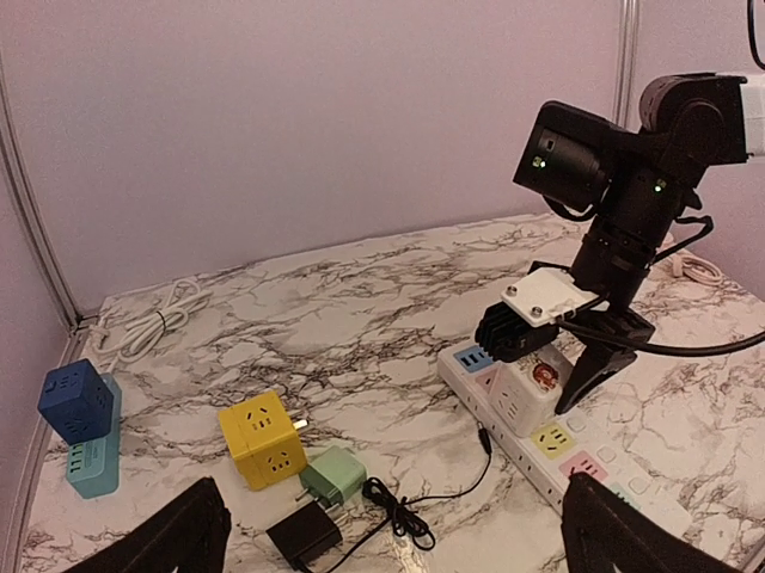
Compared to the black adapter located at (304, 536), does the white power strip located at (567, 447) lie to the left or the right in this wrist-camera image? right
Does the claw lie to the left of the yellow cube socket located at (261, 436) here? (Y/N) N
Could you check if the blue cube located at (75, 402) is to the left or right of the white power strip located at (567, 447) in this image? left
